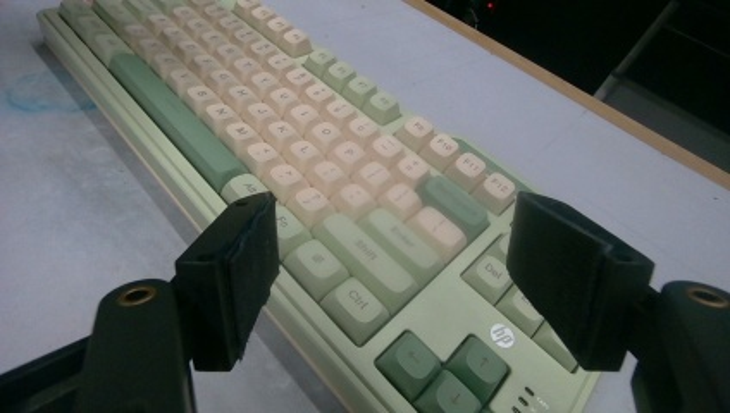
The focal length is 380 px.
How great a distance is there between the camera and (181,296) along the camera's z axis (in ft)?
0.220

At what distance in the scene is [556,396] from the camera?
14.1 cm

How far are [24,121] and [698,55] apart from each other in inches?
66.29

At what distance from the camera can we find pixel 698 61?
1217 millimetres

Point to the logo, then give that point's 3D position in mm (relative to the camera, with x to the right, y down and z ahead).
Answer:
[501, 336], at (56, 53, 153)

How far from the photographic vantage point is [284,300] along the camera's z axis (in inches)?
5.80

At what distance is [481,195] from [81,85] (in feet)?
0.804

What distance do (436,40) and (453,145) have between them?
0.254 meters

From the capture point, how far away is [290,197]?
0.569 feet

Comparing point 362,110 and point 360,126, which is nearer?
point 360,126

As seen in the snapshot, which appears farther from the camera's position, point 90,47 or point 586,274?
point 90,47

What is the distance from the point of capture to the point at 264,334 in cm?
15.6

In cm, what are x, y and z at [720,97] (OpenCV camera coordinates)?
(116.4, -35.7, 121.7)

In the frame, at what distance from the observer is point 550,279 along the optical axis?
0.085m

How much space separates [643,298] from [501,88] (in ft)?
1.113

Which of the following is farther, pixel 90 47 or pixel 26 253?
pixel 90 47

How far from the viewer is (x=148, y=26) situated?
24.5cm

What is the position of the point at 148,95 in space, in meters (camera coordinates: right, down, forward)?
(-0.114, -0.059, 0.197)
